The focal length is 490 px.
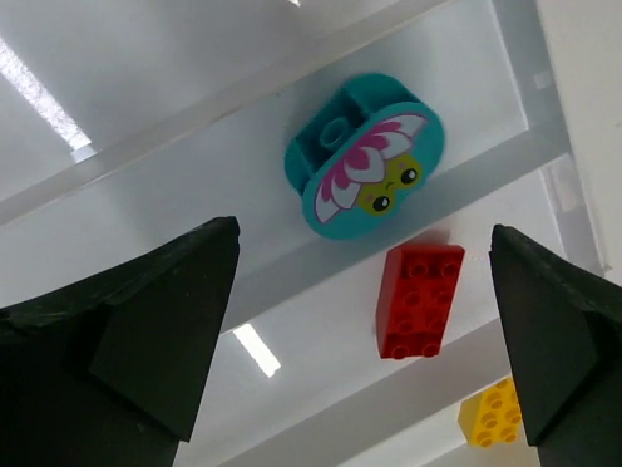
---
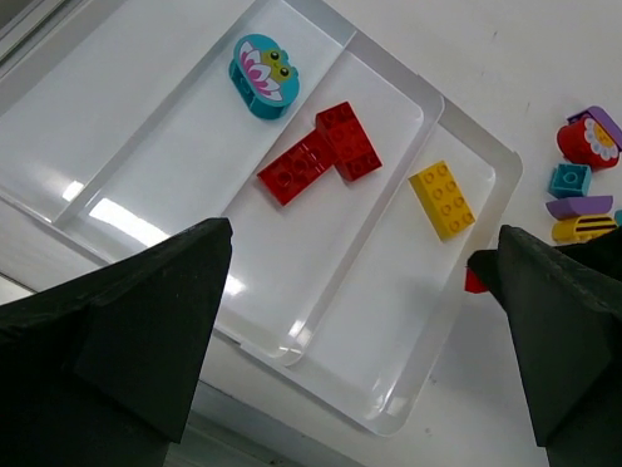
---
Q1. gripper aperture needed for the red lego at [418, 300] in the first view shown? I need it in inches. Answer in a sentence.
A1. I'd estimate 1.4 in.

